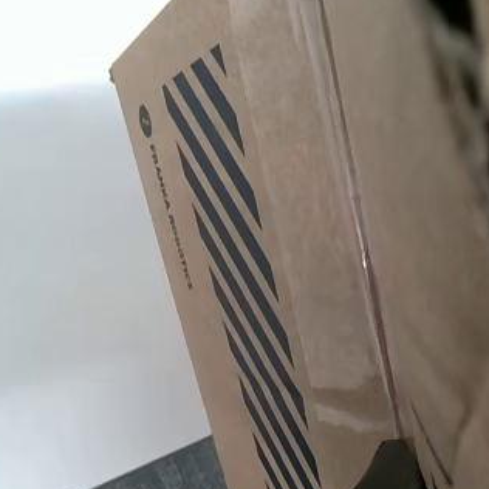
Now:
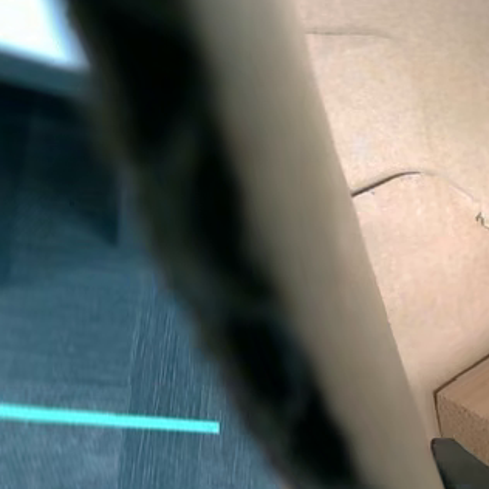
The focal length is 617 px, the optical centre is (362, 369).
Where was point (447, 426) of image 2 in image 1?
out of view
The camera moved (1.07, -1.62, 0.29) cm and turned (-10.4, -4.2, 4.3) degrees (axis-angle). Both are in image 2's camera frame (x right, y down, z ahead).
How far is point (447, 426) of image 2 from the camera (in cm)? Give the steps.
Same point in image 1: out of view, so can't triangulate
Depth ≈ 24.3 cm
